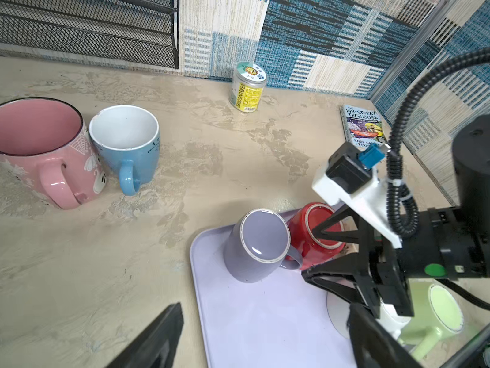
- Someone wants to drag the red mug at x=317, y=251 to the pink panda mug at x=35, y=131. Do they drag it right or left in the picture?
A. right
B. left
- B
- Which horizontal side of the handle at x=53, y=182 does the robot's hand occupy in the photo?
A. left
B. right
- B
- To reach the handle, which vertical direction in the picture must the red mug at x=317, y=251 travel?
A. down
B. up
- B
